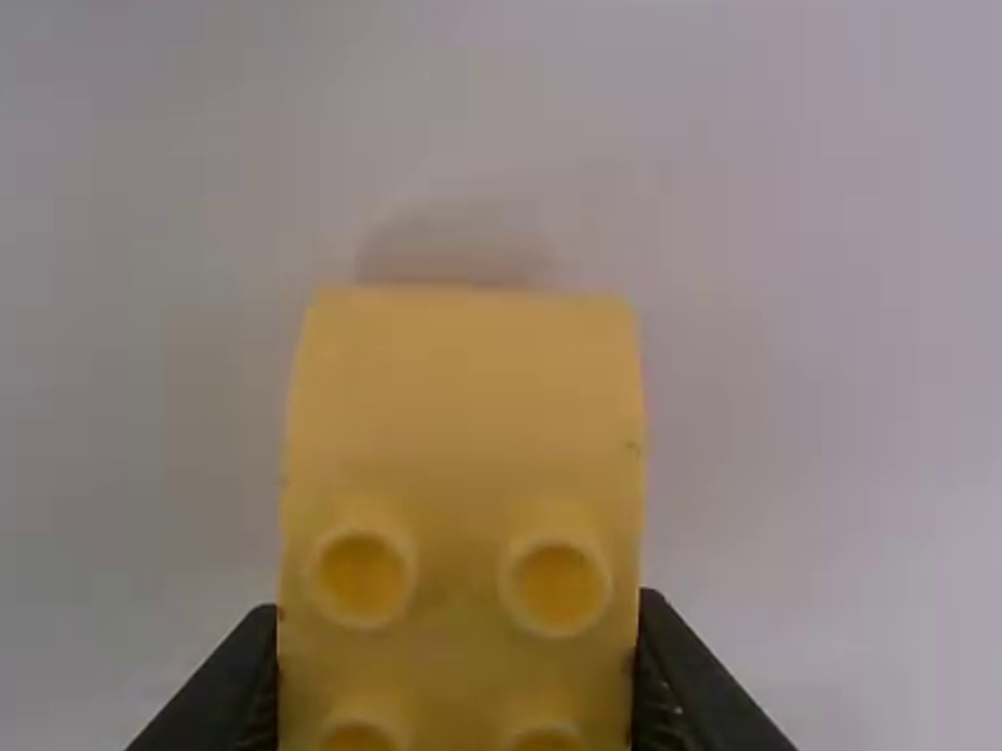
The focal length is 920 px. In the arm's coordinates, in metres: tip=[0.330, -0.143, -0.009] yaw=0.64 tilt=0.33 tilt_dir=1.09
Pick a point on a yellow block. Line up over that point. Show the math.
Yellow block: at (463, 425)
Spot straight below the gripper: (454, 648)
Offset right in the picture ≈ 0.000 m
Offset up in the picture ≈ 0.028 m
Picture right, in the arm's axes = (cos(yaw), sin(yaw)) = (cos(0.64), sin(0.64)) = (0.802, 0.597)
Picture up, in the arm's axes = (-sin(yaw), cos(yaw)) = (-0.597, 0.802)
Move = offset right × picture right + offset up × picture up = 0.000 × (0.802, 0.597) + 0.028 × (-0.597, 0.802) = (-0.017, 0.022) m
New position = tip + move = (0.330, -0.143) + (-0.017, 0.022) = (0.313, -0.121) m
Distance to move = √((-0.017)² + 0.022²) = 0.028 m
Already lined up (within 0.02 m)? 0.028 ≥ 0.02, so no
